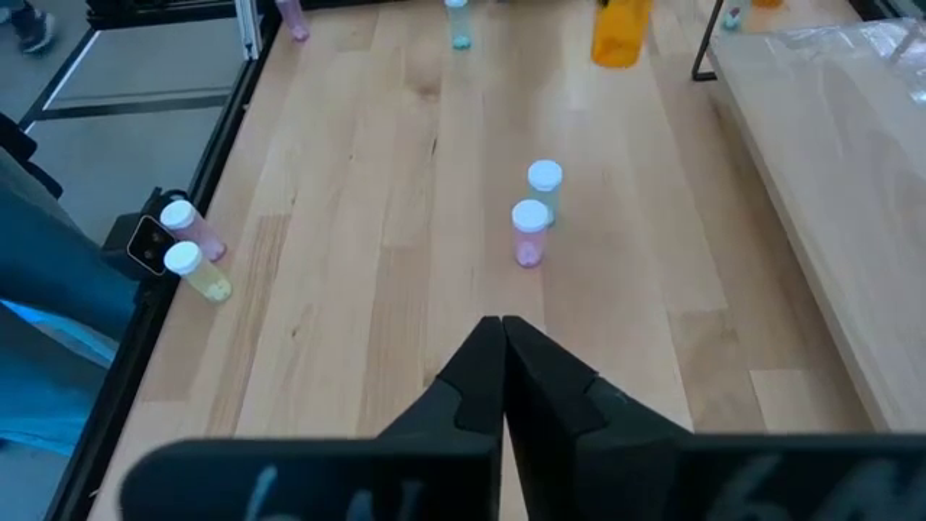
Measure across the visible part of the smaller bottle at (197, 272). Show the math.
True size ≈ 6.4 cm
Opposite edges: (172, 247), (224, 299)
Size in the image = √((224 − 172)² + (299 − 247)²) = 74 px
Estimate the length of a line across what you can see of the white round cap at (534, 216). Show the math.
True size ≈ 2.7 cm
Opposite edges: (512, 216), (549, 216)
Size in the image = 549 − 512 = 37 px
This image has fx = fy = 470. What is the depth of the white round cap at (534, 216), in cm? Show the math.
Depth = focal length × true size ÷ size in the image = 470 × 2.7 ÷ 37 = 34.3 cm
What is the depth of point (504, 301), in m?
0.382
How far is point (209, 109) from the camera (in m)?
1.937
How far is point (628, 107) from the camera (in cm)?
48.8
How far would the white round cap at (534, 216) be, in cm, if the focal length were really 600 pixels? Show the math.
Depth = focal length × true size ÷ size in the image = 600 × 2.7 ÷ 37 = 43.8 cm
